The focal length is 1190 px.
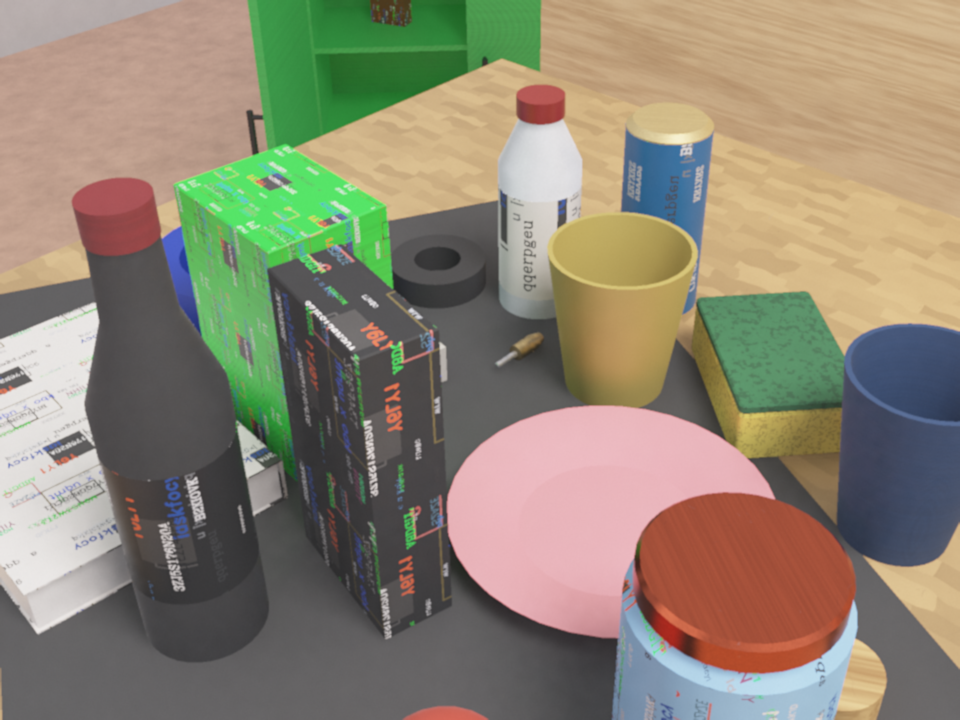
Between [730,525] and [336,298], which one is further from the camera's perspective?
[336,298]

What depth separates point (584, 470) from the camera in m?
0.66

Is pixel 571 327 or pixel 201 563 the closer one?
pixel 201 563

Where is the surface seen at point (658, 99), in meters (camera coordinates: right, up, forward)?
(0.169, 0.246, 1.120)

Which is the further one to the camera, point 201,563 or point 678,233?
point 678,233

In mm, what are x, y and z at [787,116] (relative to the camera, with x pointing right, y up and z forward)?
(267, 211, 1029)

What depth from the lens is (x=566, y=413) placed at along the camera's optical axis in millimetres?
677

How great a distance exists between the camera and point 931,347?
59.4 centimetres

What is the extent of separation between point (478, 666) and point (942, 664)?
215 millimetres

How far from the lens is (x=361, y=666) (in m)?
0.55

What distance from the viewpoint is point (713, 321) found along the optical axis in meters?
0.71

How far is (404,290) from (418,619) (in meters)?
0.28

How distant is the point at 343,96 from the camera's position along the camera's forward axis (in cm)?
226.9

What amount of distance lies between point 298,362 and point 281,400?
0.10 m

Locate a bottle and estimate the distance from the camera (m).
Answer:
(535, 199), 0.730 m

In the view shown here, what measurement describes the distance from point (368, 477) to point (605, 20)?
2.425ft

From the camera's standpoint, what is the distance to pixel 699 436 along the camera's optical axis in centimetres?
65.9

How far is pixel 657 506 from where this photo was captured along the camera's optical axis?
24.85 inches
